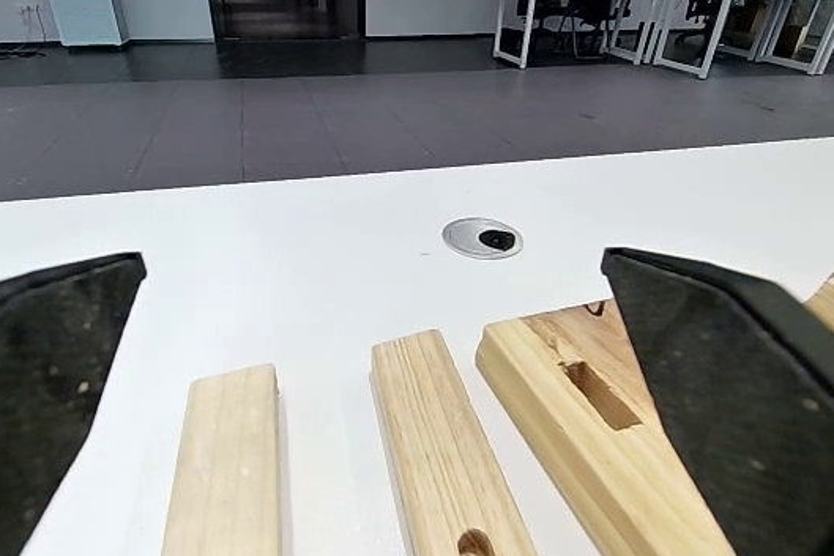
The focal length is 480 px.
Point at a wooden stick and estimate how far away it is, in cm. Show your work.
Pixel: (223, 530)
Endpoints: (172, 489), (278, 489)
Apparent span = 278 - 172 = 106 px
True span ≈ 3.9 cm
Distance = focal length * true span / apparent span = 480 * 3.9 / 106 = 17.7 cm
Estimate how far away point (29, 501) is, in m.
0.063
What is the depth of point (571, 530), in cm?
18.1
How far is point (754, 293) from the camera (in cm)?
6.2
